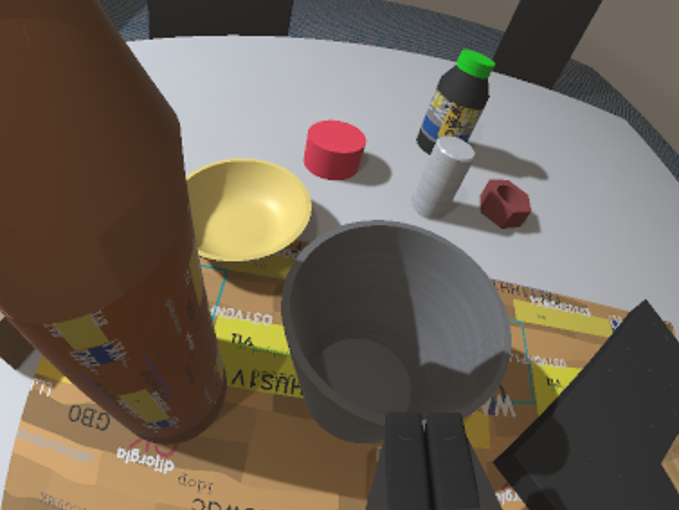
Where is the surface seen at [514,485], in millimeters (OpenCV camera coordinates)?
(91, 122, 166)

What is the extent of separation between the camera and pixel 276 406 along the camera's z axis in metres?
0.184

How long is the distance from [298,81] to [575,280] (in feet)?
1.117

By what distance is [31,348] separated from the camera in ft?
0.569

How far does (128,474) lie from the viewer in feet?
0.485

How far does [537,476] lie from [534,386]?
70mm

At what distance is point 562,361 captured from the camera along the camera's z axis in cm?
22.8

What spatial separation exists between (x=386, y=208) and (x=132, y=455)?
0.764 feet

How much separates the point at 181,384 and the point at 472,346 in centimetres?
11.7

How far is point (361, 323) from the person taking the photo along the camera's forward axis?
7.97 inches

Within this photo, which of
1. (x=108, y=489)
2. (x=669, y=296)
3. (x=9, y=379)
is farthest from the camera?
(x=669, y=296)

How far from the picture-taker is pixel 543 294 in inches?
10.35

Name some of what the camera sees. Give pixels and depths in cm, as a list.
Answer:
- cup (391,328): 20.1 cm
- bottle (69,164): 5.6 cm
- box (625,483): 15.1 cm
- cylinder (442,177): 26.1 cm
- bowl (245,209): 25.9 cm

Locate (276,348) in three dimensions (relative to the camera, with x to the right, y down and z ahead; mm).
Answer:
(-35, 50, 204)

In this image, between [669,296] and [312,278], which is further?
[669,296]

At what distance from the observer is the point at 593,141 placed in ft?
1.604

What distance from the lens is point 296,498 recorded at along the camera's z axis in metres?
0.156
